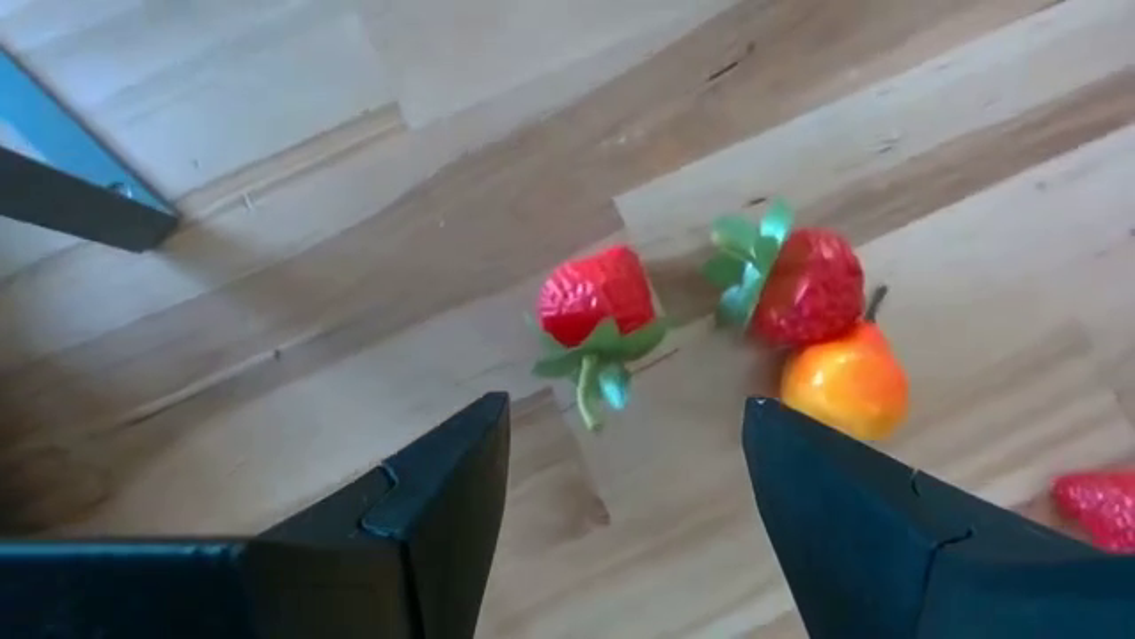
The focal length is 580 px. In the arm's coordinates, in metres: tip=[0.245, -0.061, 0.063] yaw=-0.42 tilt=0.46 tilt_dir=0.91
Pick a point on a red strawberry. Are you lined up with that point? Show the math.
Red strawberry: at (596, 297)
Spot straight below the gripper: (595, 413)
Offset right in the picture ≈ -0.001 m
Offset up in the picture ≈ 0.028 m
Picture right, in the arm's axes = (cos(yaw), sin(yaw)) = (cos(-0.42), sin(-0.42)) = (0.913, -0.408)
Picture up, in the arm's axes = (-sin(yaw), cos(yaw)) = (0.408, 0.913)
Move = offset right * picture right + offset up * picture up = -0.001 * (0.913, -0.408) + 0.028 * (0.408, 0.913) = (0.011, 0.026) m
Goal = tip + move = (0.245, -0.061) + (0.011, 0.026) = (0.256, -0.035) m
Length of the move = sqrt(0.011^2 + 0.026^2) = 0.028 m
Lined up (within 0.02 m)? 0.028 >= 0.02, so no
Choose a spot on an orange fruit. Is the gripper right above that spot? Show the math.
Orange fruit: at (845, 386)
Spot straight below the gripper: (595, 413)
Offset right in the picture ≈ 0.062 m
Offset up in the picture ≈ 0.007 m
Picture right, in the arm's axes = (cos(yaw), sin(yaw)) = (cos(-0.42), sin(-0.42)) = (0.913, -0.408)
Picture up, in the arm's axes = (-sin(yaw), cos(yaw)) = (0.408, 0.913)
Move = offset right * picture right + offset up * picture up = 0.062 * (0.913, -0.408) + 0.007 * (0.408, 0.913) = (0.059, -0.019) m
Goal = tip + move = (0.245, -0.061) + (0.059, -0.019) = (0.304, -0.080) m
Length of the move = sqrt(0.059^2 + (-0.019)^2) = 0.062 m
Lined up (within 0.02 m)? 0.062 >= 0.02, so no
